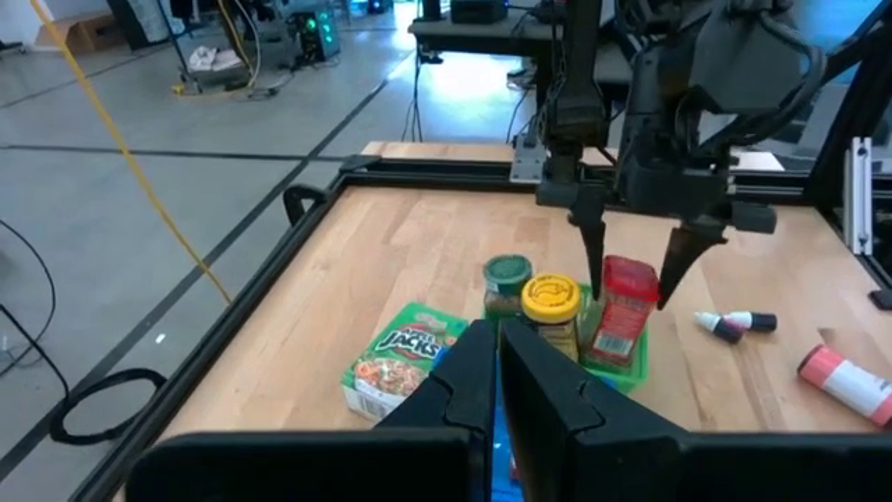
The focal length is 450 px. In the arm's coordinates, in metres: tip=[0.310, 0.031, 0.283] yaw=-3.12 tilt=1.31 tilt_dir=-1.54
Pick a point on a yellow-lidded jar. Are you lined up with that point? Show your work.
Yellow-lidded jar: pixel (549, 310)
Where the gripper would land, going straight down: below the picture
Gap right in the picture: about 0.061 m
Gap up in the picture: about 0.195 m
Picture right, in the arm's axes = (cos(yaw), sin(yaw)) = (cos(-3.12), sin(-3.12)) = (-1.000, -0.022)
Picture up, in the arm's axes = (-sin(yaw), cos(yaw)) = (0.022, -1.000)
Move = gap right * picture right + gap up * picture up = 0.061 * (-1.000, -0.022) + 0.195 * (0.022, -1.000) = (-0.057, -0.196) m
New position = tip + move = (0.310, 0.031) + (-0.057, -0.196) = (0.253, -0.165) m
Length of the move = sqrt((-0.057)^2 + (-0.196)^2) = 0.204 m
Lined up (within 0.02 m)? 0.204 >= 0.02, so no
